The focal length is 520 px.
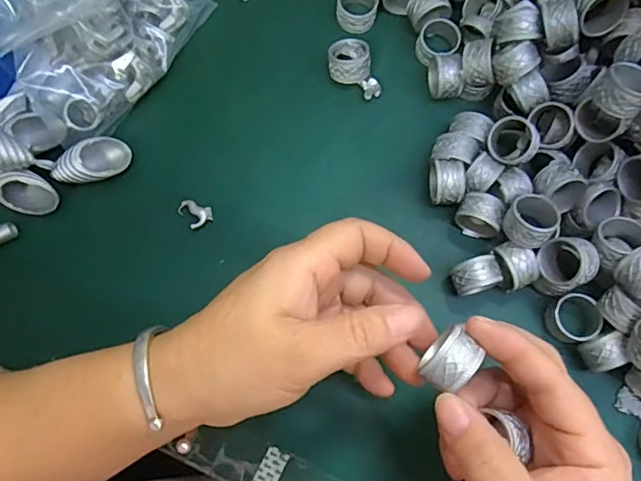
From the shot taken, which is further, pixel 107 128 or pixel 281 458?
pixel 107 128

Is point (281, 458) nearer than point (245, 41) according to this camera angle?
Yes

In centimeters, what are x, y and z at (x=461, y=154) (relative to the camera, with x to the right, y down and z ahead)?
(8.5, -5.2, 31.6)

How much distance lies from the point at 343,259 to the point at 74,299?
203 millimetres

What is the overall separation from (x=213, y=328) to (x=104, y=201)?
0.549 ft

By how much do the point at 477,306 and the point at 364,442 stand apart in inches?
4.10

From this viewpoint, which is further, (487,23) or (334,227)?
(487,23)

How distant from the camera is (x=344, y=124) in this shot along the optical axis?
351 mm

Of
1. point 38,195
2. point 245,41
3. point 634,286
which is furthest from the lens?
point 245,41

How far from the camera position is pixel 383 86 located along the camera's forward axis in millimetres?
354

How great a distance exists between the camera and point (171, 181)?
333 millimetres

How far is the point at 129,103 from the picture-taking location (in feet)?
1.140

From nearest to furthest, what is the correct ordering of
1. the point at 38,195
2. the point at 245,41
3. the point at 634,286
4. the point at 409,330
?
the point at 409,330
the point at 634,286
the point at 38,195
the point at 245,41

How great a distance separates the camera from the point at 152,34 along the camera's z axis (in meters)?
0.342

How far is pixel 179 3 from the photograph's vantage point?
35.0 cm

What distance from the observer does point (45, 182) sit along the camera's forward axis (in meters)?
0.325

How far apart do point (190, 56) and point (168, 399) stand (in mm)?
243

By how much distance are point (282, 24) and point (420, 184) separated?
0.150 meters

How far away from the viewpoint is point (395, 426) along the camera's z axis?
0.987ft

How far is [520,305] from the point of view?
318mm

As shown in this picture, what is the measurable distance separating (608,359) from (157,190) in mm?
283

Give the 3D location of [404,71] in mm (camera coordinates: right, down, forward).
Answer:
(58, -116, 359)

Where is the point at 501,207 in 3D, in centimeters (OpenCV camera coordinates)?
(10.7, -1.9, 30.8)
